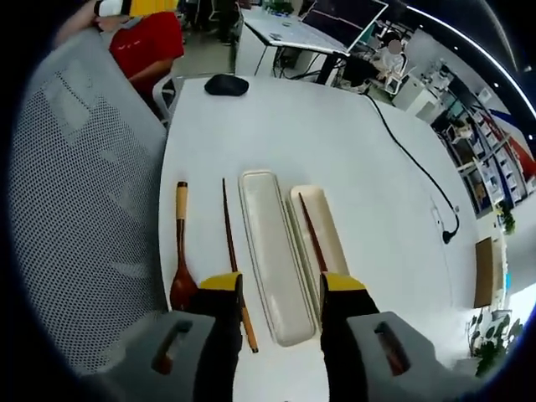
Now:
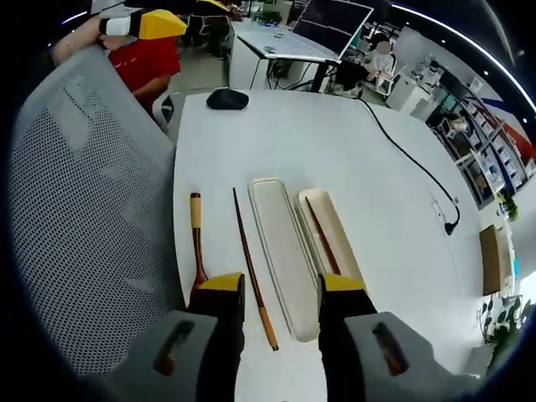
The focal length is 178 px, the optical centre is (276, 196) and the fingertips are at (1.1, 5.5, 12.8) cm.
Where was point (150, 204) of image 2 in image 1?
[140, 190]
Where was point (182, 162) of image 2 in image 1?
[173, 150]
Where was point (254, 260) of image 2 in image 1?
[238, 256]
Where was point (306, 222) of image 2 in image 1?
[296, 220]
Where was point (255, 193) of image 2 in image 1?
[245, 186]
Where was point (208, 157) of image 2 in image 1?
[200, 145]
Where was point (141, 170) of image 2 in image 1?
[133, 157]
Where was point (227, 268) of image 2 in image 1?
[209, 263]
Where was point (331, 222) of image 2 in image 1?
[323, 221]
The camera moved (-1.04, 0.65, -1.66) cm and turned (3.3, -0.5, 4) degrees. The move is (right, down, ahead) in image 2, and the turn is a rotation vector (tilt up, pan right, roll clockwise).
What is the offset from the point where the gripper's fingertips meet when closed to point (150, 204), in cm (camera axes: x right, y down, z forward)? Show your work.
In image 1: (140, 190)
Lens distortion: too large to triangulate
Depth ≈ 20.7 cm
Right of the camera ≈ -18.0 cm
Down from the camera ≈ 1.2 cm
Offset = (right, down, depth) − fingertips = (-18.0, 1.2, 20.7) − (1.1, 5.5, 12.8) = (-19.1, -4.3, 7.9) cm
Would the fingertips close on that exact spot? no
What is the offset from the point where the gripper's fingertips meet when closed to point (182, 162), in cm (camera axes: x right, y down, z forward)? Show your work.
In image 1: (173, 150)
Lens distortion: too large to triangulate
Depth ≈ 27.3 cm
Right of the camera ≈ -16.3 cm
Down from the camera ≈ -5.8 cm
Offset = (right, down, depth) − fingertips = (-16.3, -5.8, 27.3) − (1.1, 5.5, 12.8) = (-17.4, -11.3, 14.5) cm
Would the fingertips close on that exact spot? no
